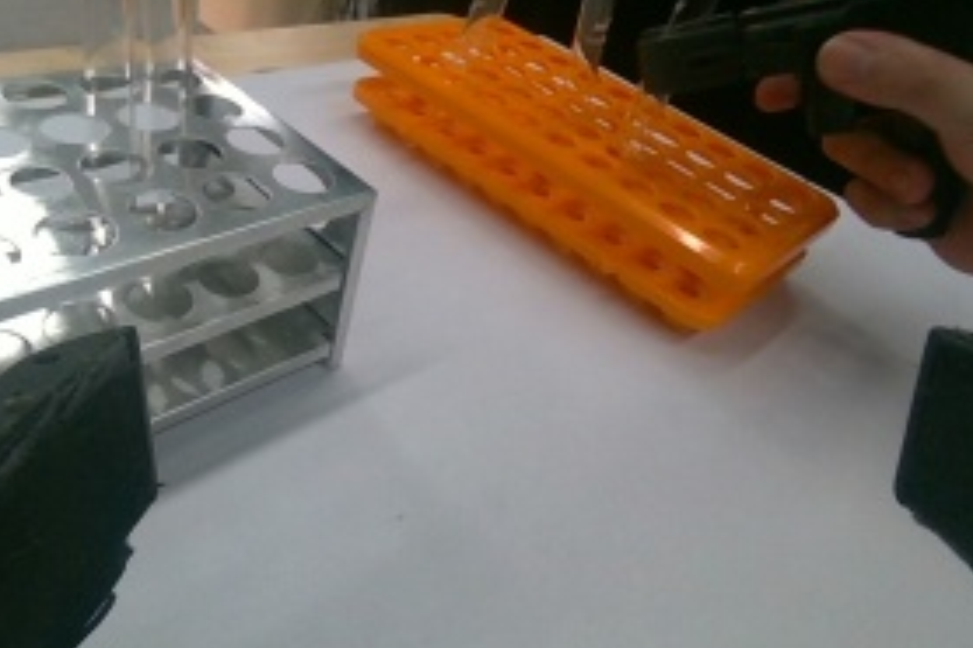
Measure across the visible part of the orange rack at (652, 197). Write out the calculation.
Actual size ~ 24.2 cm
Opposite edges: (361, 41), (779, 275)
Size in pixels = sqrt((779 - 361)**2 + (275 - 41)**2) = 479 px
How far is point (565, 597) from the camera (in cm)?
22.7
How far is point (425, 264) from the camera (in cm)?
34.3
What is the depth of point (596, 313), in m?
0.344
